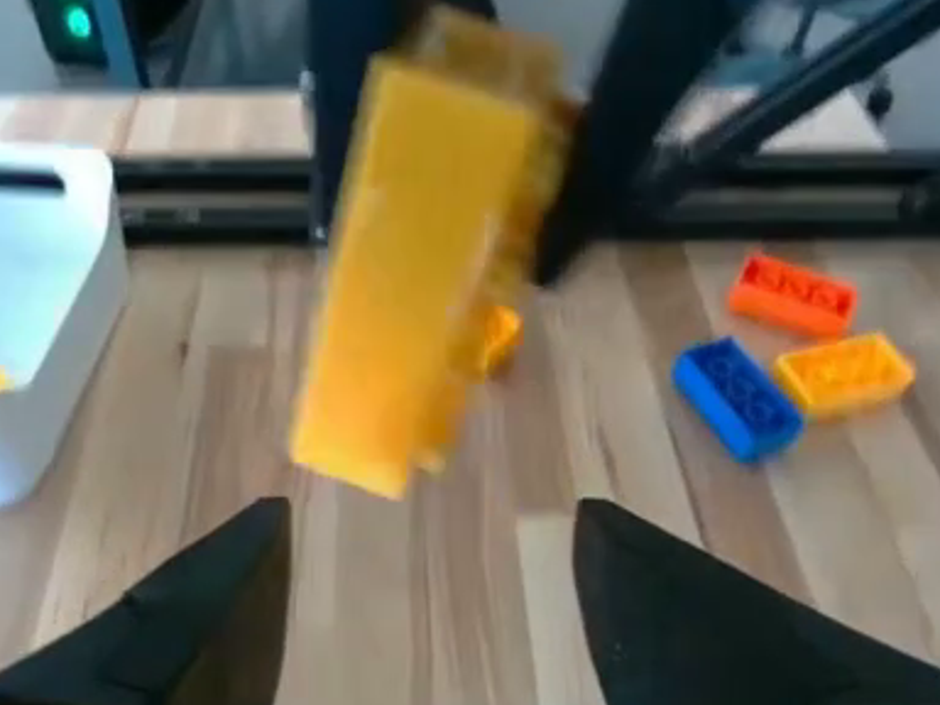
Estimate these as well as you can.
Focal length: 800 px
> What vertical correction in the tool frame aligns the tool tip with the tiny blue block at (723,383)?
Down 7.6 cm
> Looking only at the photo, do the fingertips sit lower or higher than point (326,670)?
Higher
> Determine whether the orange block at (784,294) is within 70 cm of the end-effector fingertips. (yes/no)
Yes
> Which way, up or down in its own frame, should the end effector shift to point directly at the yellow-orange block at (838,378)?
Down
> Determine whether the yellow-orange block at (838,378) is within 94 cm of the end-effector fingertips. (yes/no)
Yes
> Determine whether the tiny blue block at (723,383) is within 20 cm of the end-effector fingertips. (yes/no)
No
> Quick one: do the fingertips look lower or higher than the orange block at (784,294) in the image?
Lower
